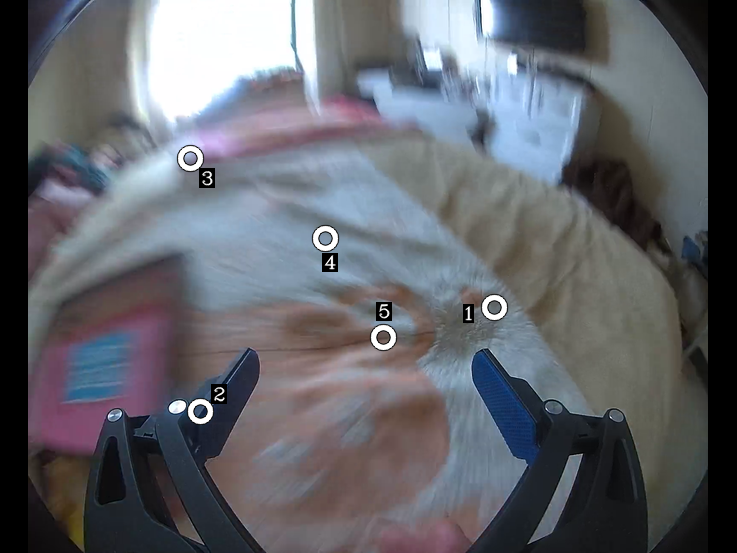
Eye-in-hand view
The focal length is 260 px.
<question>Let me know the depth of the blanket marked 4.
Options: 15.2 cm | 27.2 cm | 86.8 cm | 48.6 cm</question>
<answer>27.2 cm</answer>
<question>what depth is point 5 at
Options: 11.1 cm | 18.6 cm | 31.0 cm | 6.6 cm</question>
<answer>18.6 cm</answer>
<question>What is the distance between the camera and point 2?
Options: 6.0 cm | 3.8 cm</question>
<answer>6.0 cm</answer>
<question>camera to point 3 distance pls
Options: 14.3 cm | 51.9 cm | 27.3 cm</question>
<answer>51.9 cm</answer>
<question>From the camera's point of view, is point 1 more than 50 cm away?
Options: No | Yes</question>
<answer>No</answer>
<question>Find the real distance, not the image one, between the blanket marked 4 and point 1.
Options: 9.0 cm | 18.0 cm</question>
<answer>18.0 cm</answer>
